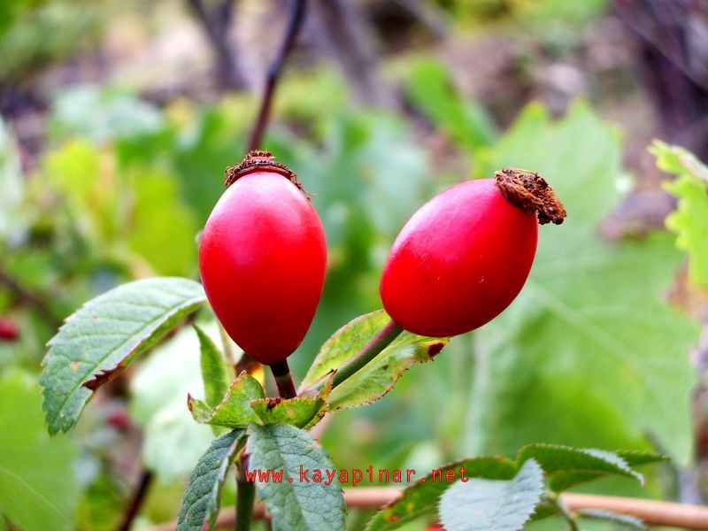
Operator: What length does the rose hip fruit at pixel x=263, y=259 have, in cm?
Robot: 2.3 centimeters.
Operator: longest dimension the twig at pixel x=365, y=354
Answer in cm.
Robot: 1.2 centimeters.
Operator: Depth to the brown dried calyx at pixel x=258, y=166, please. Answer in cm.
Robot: 11.9 centimeters.
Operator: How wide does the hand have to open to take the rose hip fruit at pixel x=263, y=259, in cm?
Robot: 1.4 centimeters.
